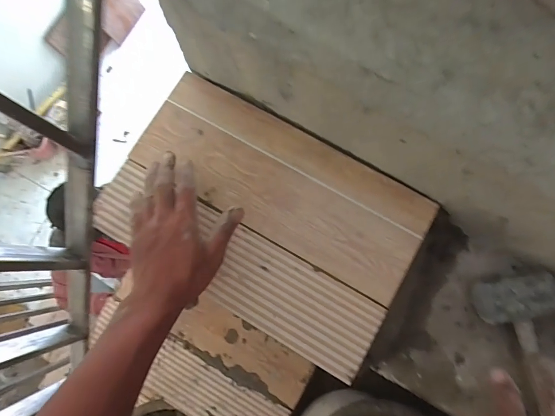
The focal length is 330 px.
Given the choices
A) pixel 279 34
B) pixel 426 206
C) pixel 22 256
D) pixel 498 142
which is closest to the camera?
pixel 498 142

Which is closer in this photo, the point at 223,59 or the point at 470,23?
the point at 470,23

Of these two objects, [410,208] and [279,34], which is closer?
[279,34]

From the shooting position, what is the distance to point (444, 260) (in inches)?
18.74

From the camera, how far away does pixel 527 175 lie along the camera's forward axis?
29.0 cm

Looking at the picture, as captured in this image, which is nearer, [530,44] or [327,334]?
[530,44]

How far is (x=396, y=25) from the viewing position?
0.295 meters

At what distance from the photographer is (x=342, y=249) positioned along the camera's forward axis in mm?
426

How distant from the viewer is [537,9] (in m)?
0.290

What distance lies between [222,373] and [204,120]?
45.0cm

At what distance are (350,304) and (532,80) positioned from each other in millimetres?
292

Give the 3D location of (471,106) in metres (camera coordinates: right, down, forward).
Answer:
(0.164, -0.086, 0.282)

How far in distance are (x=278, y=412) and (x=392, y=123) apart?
53.5 centimetres

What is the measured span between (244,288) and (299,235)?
0.097m

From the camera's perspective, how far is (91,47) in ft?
0.962

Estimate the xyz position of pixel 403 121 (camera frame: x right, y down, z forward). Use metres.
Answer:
(0.120, -0.083, 0.318)

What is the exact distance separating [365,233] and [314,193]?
82mm

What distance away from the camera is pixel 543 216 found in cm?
33.3

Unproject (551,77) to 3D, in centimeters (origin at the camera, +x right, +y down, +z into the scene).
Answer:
(23.1, -11.0, 28.1)

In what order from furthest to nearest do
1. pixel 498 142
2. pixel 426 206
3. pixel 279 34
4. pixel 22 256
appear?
pixel 426 206 > pixel 22 256 > pixel 279 34 > pixel 498 142

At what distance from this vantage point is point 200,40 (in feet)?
1.283

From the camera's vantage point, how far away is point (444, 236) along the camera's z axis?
1.534 ft

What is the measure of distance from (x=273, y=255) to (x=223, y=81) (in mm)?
251
